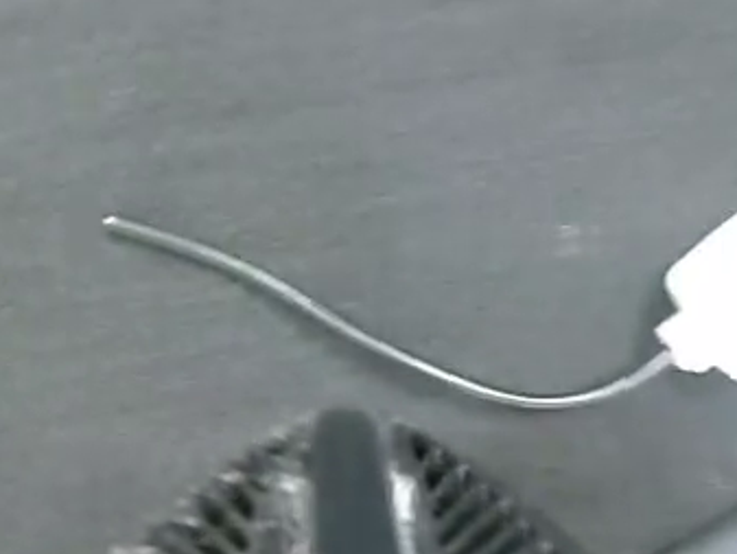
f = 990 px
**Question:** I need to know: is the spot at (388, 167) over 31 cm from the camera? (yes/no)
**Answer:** No

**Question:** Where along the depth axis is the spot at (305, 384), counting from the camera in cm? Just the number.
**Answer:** 21.4

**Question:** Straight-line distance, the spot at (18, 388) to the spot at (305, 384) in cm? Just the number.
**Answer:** 5.9

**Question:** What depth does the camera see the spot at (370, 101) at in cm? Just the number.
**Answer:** 20.1

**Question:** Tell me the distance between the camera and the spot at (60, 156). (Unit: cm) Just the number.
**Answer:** 19.6

